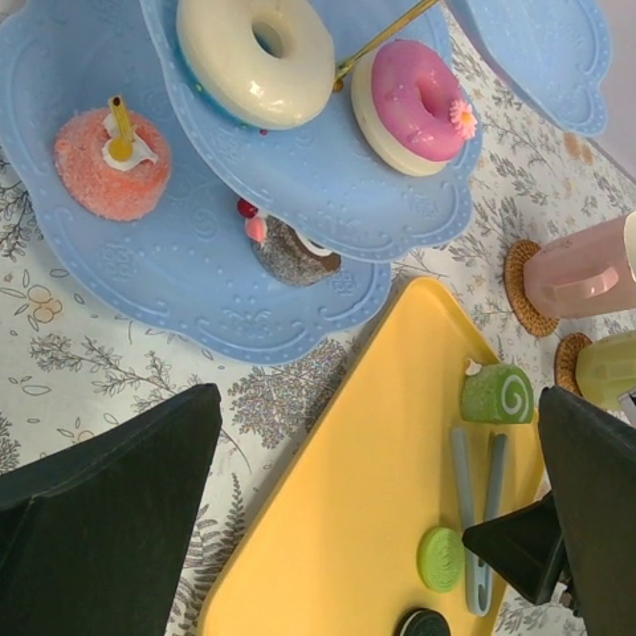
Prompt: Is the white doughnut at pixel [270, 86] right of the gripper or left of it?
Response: Left.

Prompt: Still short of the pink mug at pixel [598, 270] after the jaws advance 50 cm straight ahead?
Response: Nope.

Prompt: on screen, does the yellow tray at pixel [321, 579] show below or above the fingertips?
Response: Below.

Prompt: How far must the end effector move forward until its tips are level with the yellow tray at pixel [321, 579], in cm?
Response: 2.1 cm.

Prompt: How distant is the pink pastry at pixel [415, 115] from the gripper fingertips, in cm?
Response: 17.1 cm.

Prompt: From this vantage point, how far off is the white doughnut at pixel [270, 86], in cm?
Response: 21.5 cm.

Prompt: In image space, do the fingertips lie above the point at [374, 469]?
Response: Yep.

